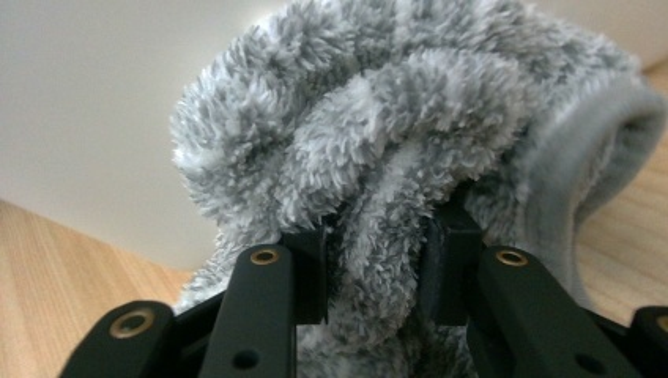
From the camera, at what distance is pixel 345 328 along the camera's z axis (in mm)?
85

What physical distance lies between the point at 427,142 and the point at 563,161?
0.112ft

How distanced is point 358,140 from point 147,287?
141mm

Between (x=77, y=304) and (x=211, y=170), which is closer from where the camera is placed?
(x=211, y=170)

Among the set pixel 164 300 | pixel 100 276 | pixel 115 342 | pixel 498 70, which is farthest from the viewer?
pixel 100 276

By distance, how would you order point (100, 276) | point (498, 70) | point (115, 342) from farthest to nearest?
point (100, 276)
point (498, 70)
point (115, 342)

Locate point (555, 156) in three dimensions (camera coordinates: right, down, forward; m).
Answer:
(0.053, -0.008, 0.081)

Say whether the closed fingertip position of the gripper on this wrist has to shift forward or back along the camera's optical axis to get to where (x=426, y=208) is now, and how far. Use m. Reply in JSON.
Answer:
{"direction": "back", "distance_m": 0.033}

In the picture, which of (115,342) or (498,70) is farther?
(498,70)

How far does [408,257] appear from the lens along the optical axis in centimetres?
8.1

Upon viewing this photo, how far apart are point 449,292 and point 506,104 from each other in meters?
0.043

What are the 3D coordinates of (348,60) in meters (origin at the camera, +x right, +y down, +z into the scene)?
(0.003, -0.028, 0.075)

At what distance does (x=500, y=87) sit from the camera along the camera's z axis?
7.3cm

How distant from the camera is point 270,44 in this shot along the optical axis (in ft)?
0.238

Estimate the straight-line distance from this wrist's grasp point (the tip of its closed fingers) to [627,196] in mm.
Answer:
93

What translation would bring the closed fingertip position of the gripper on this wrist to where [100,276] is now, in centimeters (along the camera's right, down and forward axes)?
(-12.9, 3.9, 6.2)

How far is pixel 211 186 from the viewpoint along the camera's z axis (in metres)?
0.083

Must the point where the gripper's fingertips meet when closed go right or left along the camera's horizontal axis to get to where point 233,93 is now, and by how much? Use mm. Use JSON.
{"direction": "left", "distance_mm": 31}

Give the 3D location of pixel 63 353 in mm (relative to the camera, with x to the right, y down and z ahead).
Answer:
(-123, 75, 155)

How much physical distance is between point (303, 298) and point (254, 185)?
0.029 m

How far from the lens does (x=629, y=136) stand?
0.085m

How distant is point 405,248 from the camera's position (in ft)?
0.264

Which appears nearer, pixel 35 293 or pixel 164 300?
pixel 164 300

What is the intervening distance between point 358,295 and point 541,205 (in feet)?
0.163

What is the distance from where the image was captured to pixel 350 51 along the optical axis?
0.074 meters

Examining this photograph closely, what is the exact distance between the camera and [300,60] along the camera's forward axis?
73 millimetres
